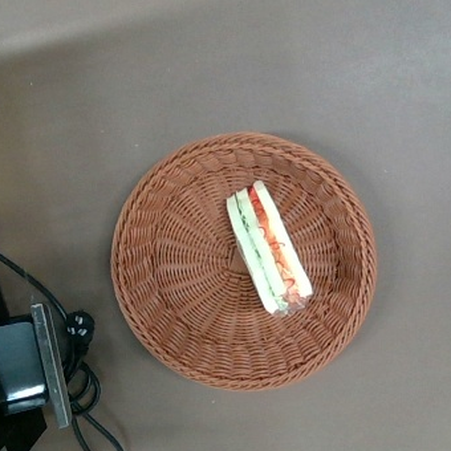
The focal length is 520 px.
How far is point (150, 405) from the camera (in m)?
0.673
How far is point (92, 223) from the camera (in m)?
0.616
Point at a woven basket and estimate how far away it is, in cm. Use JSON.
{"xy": [189, 299], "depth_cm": 61.7}
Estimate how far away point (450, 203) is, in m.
0.586
